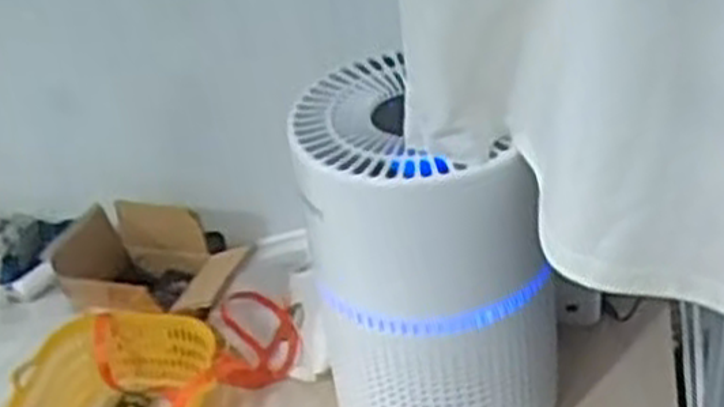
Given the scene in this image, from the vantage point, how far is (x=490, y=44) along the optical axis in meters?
0.662

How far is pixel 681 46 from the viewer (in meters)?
0.538

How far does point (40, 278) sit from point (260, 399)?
0.283 meters

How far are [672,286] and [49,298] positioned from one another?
0.714 meters

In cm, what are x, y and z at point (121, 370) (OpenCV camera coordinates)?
(-22.5, 15.8, 101.9)

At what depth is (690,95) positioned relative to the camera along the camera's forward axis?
1.803 ft

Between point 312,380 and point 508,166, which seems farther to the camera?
point 312,380

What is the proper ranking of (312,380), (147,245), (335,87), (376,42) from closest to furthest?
(335,87), (312,380), (147,245), (376,42)

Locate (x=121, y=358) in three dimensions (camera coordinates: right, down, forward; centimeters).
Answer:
(-22.5, 14.6, 101.7)

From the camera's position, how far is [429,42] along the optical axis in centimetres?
65.9

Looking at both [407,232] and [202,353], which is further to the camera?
[202,353]

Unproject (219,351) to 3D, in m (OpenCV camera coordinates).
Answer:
(-0.135, 0.141, 1.024)

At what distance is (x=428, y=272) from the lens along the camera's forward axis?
790 millimetres

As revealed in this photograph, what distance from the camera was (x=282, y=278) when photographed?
3.737 ft

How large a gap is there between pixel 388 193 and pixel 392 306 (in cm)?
11.6

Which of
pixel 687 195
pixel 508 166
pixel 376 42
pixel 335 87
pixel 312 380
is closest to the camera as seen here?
pixel 687 195

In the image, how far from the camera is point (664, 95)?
55.4 cm

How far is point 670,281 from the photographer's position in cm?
62.3

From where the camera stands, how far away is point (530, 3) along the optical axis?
2.161 ft

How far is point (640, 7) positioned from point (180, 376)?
0.630 m

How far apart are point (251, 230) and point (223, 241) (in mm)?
59

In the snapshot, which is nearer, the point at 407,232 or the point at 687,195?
the point at 687,195

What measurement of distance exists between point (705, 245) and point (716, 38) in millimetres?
127
